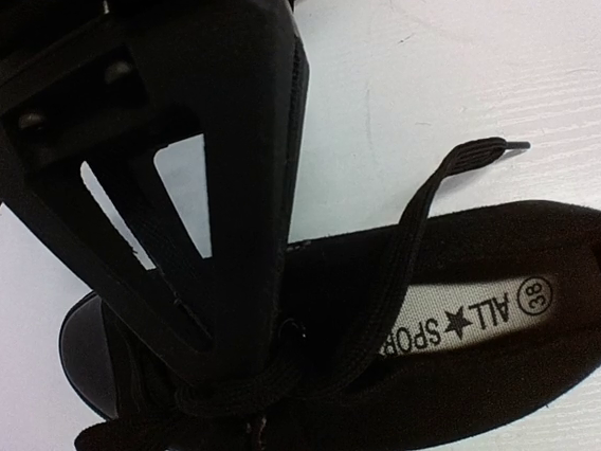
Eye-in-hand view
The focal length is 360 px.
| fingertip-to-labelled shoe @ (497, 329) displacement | 8 cm right, then 1 cm up, then 0 cm forward |
